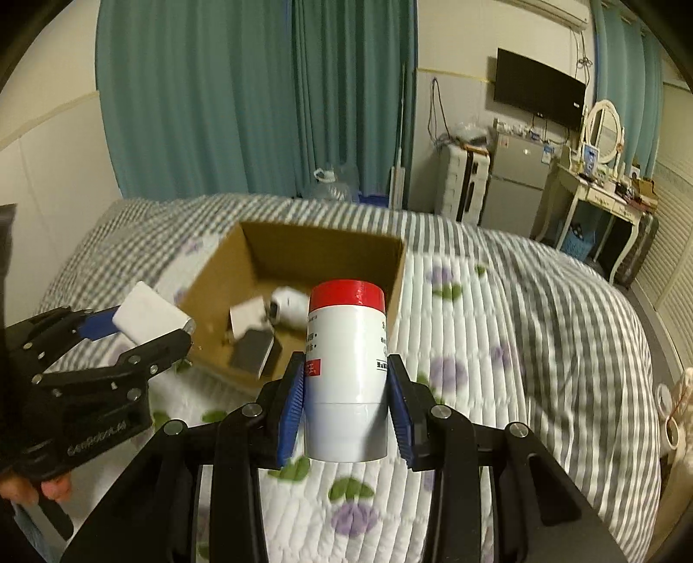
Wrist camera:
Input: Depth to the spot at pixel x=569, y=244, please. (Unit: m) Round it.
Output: 1.36
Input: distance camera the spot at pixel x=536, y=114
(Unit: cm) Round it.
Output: 121
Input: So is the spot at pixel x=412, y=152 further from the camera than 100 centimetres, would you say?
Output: Yes
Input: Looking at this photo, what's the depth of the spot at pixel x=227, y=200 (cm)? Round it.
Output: 57
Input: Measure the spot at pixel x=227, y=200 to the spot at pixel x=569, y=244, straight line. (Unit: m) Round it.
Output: 2.01
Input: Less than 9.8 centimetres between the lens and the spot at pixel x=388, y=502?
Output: No
